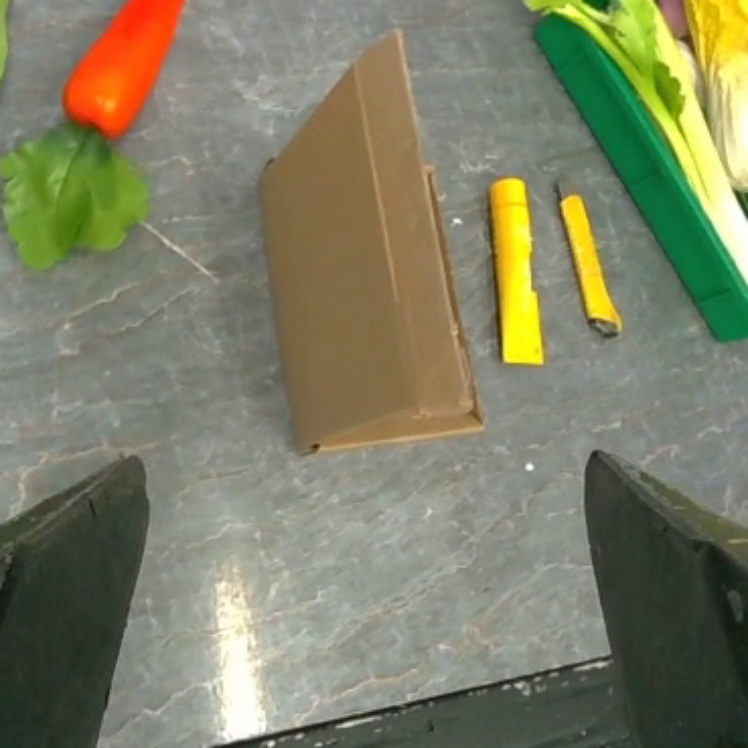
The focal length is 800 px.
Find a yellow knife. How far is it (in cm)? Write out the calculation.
Location: (603, 319)
Endpoints: (560, 182), (609, 336)
Span in pixels = √((609 - 560)² + (336 - 182)²) = 162 px
Physical span ≈ 14.4 cm
Depth = focal length × physical span / span in pixels = 800 × 14.4 / 162 = 71.1 cm
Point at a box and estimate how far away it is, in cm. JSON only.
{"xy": [365, 301], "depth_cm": 42.4}
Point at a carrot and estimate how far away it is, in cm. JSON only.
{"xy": [108, 88], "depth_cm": 48.5}
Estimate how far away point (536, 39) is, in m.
0.73
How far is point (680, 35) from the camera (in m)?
0.73
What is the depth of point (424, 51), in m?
0.67
